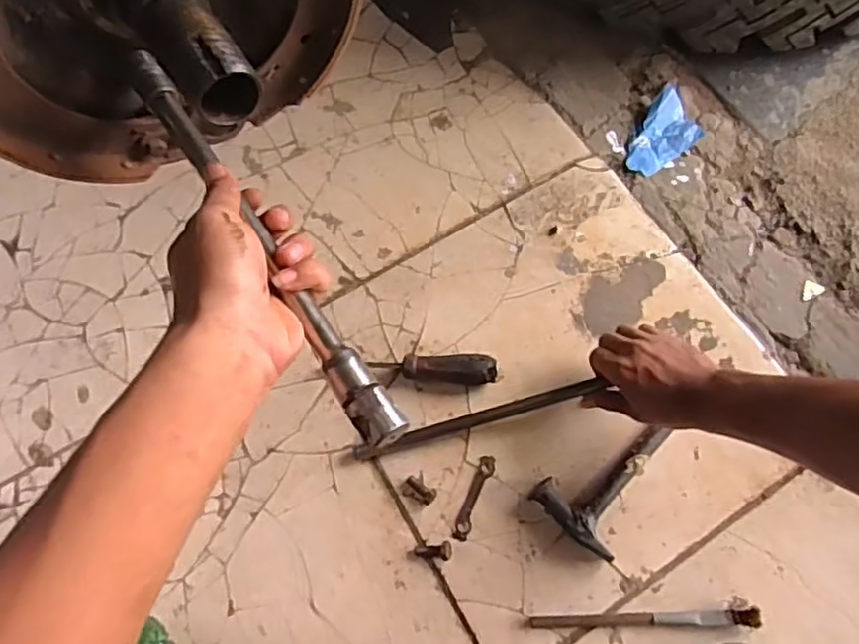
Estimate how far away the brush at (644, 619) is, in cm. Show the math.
Opposite edges: (526, 623), (761, 616)
Actual size across the view: about 20.7 cm
Size in pixels = sqrt((761 - 526)^2 + (623 - 616)^2) = 235 px
Focal length: about 660 px
Depth = focal length * actual size / size in pixels = 660 * 20.7 / 235 = 58.1 cm
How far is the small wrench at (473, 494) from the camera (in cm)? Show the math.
Opposite edges: (490, 456), (457, 540)
Actual size across the view: about 8.7 cm
Size in pixels = sqrt((490 - 457)^2 + (540 - 456)^2) = 90 px
Depth = focal length * actual size / size in pixels = 660 * 8.7 / 90 = 63.8 cm
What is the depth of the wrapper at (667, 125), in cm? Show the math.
Opposite edges: (678, 92), (626, 170)
Actual size across the view: about 11.7 cm
Size in pixels = sqrt((678 - 626)^2 + (170 - 92)^2) = 94 px
Depth = focal length * actual size / size in pixels = 660 * 11.7 / 94 = 82.1 cm
